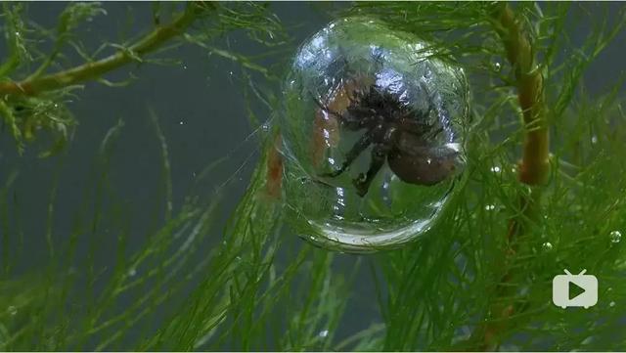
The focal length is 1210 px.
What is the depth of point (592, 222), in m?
0.134
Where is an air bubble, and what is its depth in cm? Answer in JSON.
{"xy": [390, 167], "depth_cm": 10.7}
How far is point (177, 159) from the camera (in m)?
0.144
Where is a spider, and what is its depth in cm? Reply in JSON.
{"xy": [392, 140], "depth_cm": 10.6}
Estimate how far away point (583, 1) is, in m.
0.134
